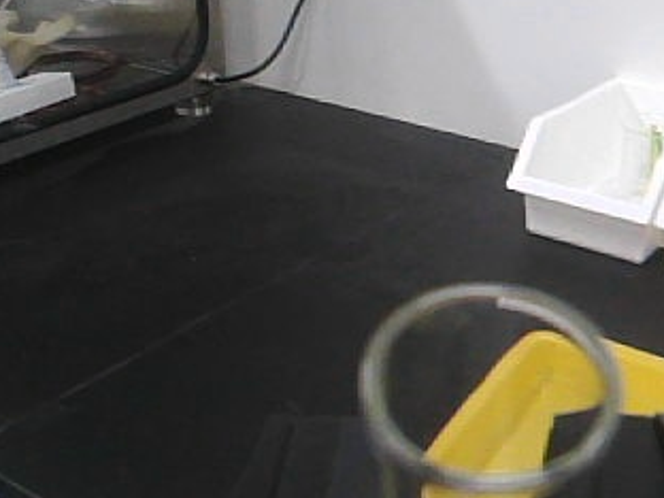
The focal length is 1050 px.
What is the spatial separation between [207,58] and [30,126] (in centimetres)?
26.8

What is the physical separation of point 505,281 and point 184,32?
0.62 metres

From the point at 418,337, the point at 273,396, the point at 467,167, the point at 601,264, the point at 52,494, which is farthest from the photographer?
the point at 467,167

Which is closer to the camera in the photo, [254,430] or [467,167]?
[254,430]

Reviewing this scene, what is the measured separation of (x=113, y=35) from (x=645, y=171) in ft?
2.16

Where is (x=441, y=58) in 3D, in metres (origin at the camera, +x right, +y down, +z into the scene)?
(0.137, -0.240, 1.308)

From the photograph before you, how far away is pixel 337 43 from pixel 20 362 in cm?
69.2

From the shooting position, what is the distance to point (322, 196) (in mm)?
1162

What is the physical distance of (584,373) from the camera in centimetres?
9.0

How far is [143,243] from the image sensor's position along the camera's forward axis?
1.07m

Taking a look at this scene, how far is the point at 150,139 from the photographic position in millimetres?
1341

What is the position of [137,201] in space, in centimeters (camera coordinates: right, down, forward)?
(-20.6, -5.2, 116.7)

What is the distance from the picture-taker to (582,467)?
0.09m

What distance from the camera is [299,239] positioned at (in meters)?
1.06

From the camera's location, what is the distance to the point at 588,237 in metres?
1.00

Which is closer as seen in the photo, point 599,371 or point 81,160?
point 599,371

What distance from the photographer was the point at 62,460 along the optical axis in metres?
0.76

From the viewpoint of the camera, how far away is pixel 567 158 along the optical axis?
3.523ft

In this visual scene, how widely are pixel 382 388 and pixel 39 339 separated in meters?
0.85

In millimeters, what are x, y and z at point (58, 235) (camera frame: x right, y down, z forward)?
(-268, -15, 1096)

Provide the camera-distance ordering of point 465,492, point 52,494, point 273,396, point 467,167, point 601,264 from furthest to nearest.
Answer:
point 467,167 > point 601,264 > point 273,396 > point 52,494 > point 465,492

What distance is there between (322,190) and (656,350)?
1.498ft

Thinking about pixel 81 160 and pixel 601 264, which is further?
pixel 81 160
